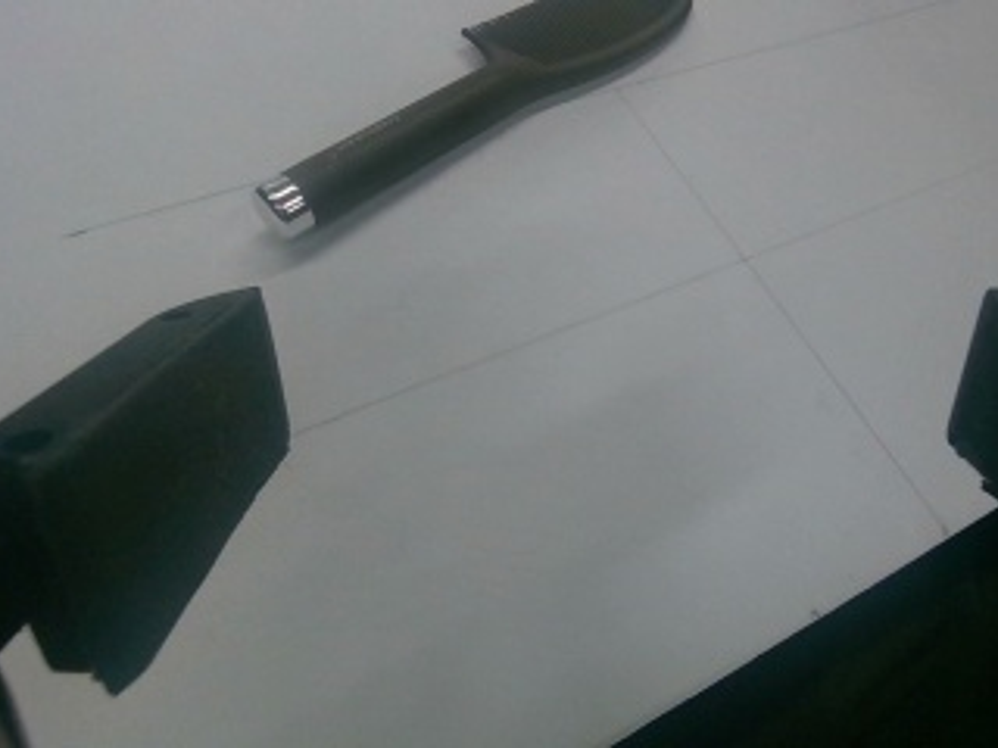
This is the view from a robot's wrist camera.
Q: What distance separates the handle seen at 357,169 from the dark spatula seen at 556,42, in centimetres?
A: 10.5 cm
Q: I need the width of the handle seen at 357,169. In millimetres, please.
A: 19 mm
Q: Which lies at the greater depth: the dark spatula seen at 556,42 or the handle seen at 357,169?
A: The dark spatula
